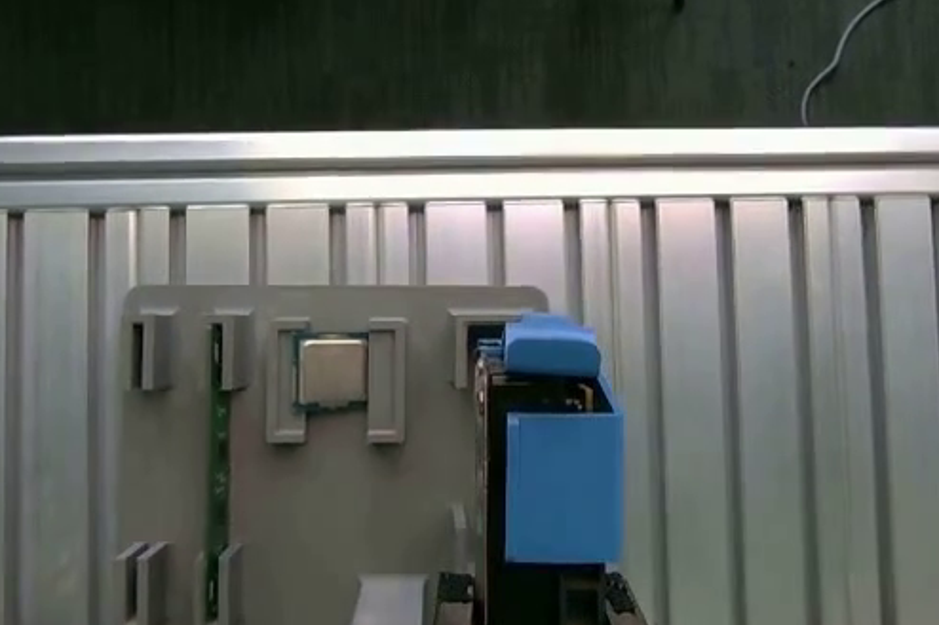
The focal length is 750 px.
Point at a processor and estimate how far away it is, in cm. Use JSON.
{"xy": [333, 373], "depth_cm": 35.6}
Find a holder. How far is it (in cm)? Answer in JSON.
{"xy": [341, 576], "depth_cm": 36.0}
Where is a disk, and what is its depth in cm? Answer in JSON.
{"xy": [557, 470], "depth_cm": 12.3}
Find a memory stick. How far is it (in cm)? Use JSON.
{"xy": [219, 462], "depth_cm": 34.5}
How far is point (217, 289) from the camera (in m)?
0.364
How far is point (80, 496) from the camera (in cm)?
35.9
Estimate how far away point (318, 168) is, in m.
0.382
